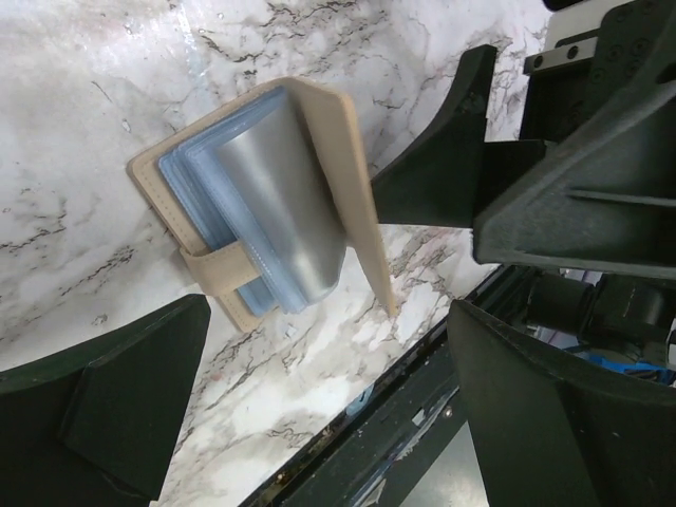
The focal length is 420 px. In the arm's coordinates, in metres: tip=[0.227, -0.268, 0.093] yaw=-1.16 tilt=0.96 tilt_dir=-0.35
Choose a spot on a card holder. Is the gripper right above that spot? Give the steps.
Card holder: at (224, 269)
Spot straight below the gripper: (242, 279)
Error right in the picture ≈ -0.007 m
Error up in the picture ≈ 0.005 m
Picture right, in the arm's axes = (cos(yaw), sin(yaw)) = (cos(-1.16), sin(-1.16)) = (0.399, -0.917)
Picture up, in the arm's axes = (-sin(yaw), cos(yaw)) = (0.917, 0.399)
Move = error right × picture right + error up × picture up = -0.007 × (0.399, -0.917) + 0.005 × (0.917, 0.399) = (0.002, 0.008) m
New position = tip + move = (0.227, -0.268) + (0.002, 0.008) = (0.229, -0.260) m
Length of the move = √(0.002² + 0.008²) = 0.008 m
Lined up (within 0.02 m)? 0.008 < 0.02, so yes
